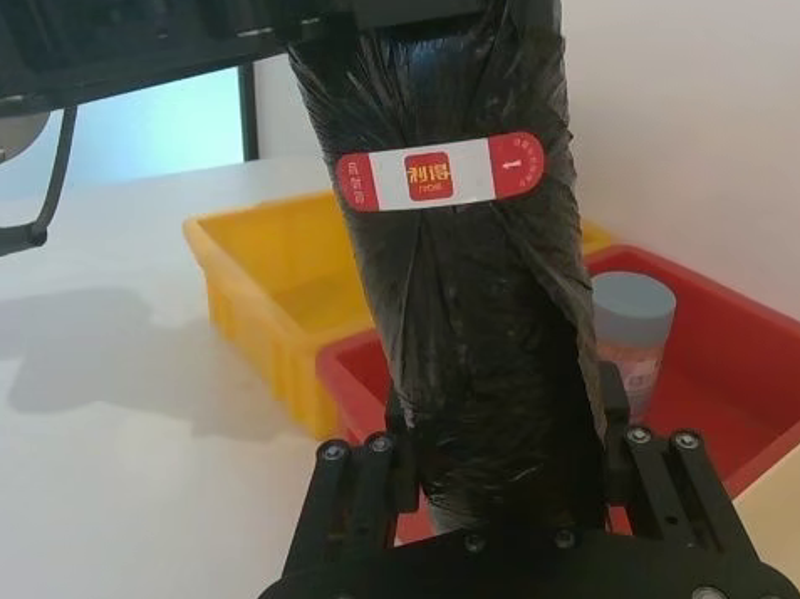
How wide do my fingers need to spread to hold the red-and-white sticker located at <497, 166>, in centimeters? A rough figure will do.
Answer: 1 cm
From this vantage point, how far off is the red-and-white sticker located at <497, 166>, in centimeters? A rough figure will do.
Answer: 11 cm
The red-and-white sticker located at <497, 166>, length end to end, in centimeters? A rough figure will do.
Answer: 4 cm
